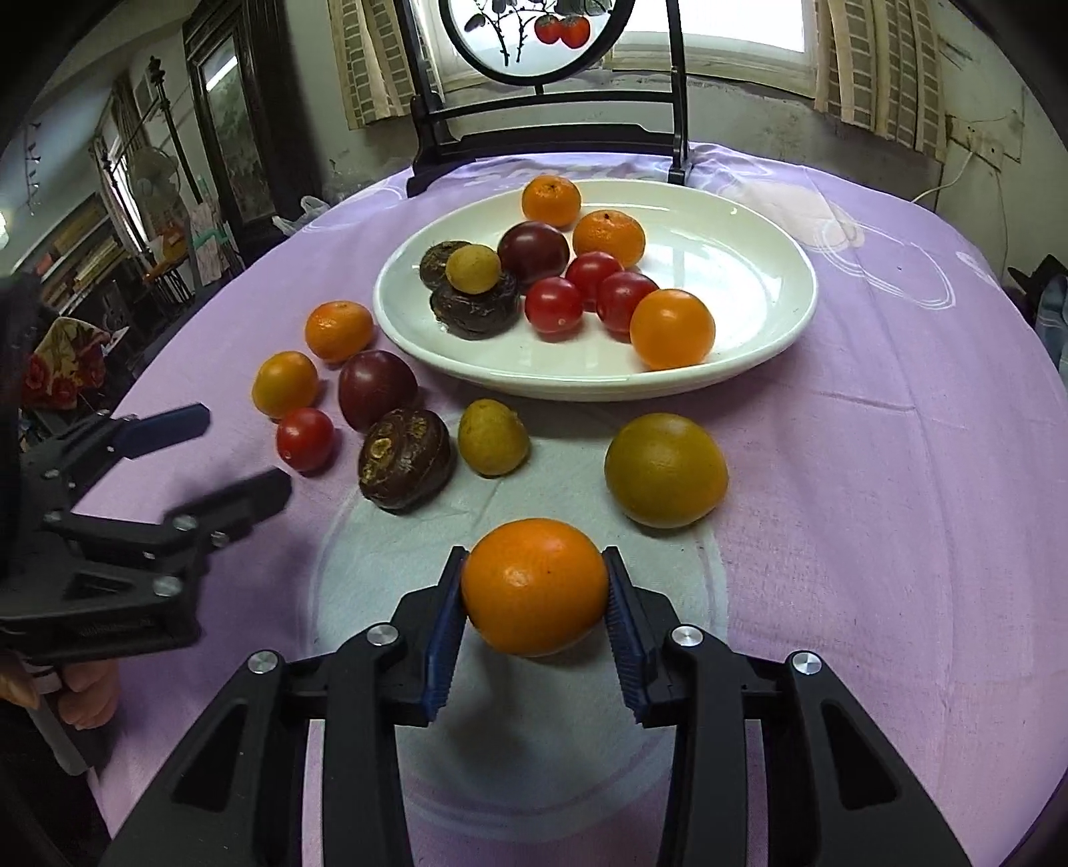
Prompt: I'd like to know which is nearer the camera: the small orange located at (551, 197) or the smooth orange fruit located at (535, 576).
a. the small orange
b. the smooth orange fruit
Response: b

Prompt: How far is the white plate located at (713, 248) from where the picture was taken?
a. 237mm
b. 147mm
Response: a

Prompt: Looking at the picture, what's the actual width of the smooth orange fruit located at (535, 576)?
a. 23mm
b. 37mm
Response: b

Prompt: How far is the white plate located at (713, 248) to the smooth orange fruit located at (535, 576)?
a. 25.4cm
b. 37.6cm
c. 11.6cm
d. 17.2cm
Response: a

